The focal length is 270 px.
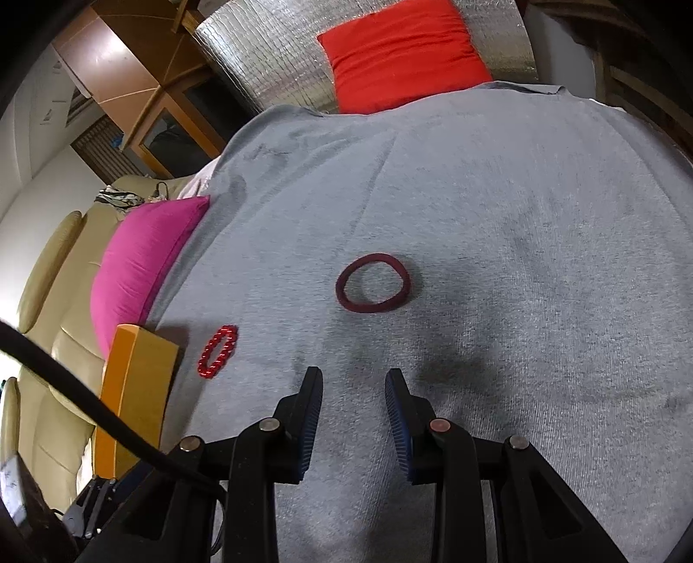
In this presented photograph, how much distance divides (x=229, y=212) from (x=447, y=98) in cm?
46.4

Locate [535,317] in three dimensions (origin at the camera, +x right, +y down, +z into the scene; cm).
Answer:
(10.8, 0.6, 12.9)

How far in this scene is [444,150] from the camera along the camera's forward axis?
0.250 metres

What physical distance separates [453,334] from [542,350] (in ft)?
0.182

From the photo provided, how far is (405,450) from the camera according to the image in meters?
0.073

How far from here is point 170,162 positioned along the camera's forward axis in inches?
31.49

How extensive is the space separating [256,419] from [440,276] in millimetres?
172

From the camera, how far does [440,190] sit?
217mm

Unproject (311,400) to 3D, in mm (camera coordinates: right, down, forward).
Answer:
(-15, 36, 97)

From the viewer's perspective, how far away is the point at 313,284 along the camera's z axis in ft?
0.741

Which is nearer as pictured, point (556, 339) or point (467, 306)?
point (556, 339)

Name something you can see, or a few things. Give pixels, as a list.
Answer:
- bead bracelet (218, 352)
- beige sofa (48, 347)

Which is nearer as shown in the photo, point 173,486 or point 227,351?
point 173,486

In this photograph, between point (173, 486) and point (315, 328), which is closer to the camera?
point (173, 486)

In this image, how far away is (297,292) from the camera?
0.232m

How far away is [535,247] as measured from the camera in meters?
0.148

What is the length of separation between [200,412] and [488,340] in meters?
0.262

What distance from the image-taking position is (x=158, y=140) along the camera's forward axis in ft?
2.267
